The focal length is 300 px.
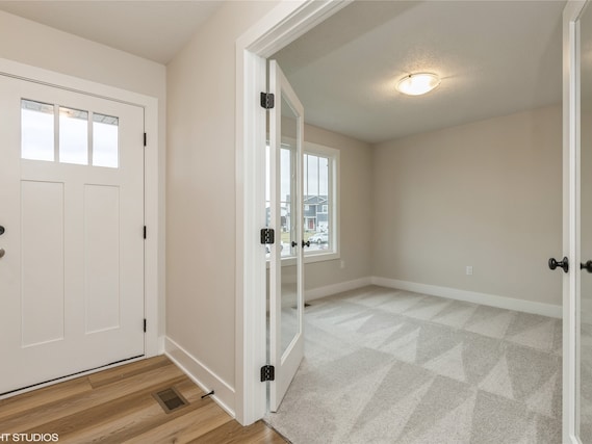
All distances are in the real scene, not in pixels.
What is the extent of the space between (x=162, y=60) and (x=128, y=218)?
4.33ft

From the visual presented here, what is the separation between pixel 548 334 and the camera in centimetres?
278

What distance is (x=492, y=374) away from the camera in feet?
6.86

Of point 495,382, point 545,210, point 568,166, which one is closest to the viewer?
point 568,166

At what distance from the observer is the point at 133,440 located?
1560 mm

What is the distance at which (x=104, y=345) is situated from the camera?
233 cm

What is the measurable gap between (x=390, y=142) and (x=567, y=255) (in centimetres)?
383

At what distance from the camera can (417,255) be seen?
4478mm

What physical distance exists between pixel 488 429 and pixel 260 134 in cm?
198

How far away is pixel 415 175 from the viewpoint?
448cm

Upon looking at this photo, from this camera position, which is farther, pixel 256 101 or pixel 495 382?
pixel 495 382

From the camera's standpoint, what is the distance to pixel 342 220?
4556mm

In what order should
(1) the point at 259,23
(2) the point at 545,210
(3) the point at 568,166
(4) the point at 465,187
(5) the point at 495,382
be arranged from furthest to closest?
(4) the point at 465,187 > (2) the point at 545,210 > (5) the point at 495,382 > (1) the point at 259,23 > (3) the point at 568,166

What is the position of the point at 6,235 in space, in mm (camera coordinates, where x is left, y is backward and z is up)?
(1830, -1989, -86)

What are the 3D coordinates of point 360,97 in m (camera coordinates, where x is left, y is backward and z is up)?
(-0.68, -3.12, 1.30)

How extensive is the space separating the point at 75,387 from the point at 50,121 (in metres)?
1.81

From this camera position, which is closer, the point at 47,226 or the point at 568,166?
the point at 568,166

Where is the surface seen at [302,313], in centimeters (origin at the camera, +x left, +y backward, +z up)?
(-5, -240, -73)

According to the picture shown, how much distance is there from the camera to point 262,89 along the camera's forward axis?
165 cm

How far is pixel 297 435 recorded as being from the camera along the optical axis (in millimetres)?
1549

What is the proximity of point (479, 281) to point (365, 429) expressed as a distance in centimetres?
309

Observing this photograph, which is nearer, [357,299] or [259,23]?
[259,23]

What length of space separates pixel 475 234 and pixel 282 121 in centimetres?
326
